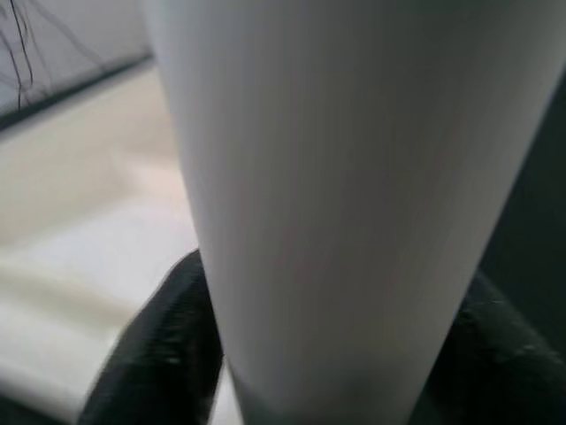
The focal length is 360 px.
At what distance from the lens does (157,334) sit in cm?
6.2

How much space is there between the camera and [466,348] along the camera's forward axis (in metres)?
0.06

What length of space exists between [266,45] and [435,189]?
29mm

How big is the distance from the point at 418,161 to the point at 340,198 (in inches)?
0.44

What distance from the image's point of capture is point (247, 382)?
0.211 ft

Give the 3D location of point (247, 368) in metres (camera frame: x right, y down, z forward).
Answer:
(-0.007, 0.028, 0.063)

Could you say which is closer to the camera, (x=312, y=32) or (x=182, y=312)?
(x=312, y=32)

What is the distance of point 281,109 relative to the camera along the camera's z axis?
46 mm

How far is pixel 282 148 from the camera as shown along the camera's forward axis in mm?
48

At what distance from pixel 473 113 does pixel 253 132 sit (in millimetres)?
28

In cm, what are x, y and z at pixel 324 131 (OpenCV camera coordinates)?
(0.5, -1.0, 4.6)

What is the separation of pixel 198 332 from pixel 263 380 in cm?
1.4

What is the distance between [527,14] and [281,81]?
0.093 feet

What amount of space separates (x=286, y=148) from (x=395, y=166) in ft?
0.05

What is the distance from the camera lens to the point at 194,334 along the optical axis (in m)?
0.06

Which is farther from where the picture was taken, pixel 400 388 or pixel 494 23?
pixel 400 388

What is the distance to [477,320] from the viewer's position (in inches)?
2.42

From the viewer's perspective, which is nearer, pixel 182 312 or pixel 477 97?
pixel 477 97

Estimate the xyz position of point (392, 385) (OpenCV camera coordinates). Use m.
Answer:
(0.018, 0.030, 0.060)

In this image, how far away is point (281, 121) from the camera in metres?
0.05

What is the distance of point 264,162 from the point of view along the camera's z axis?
50 millimetres
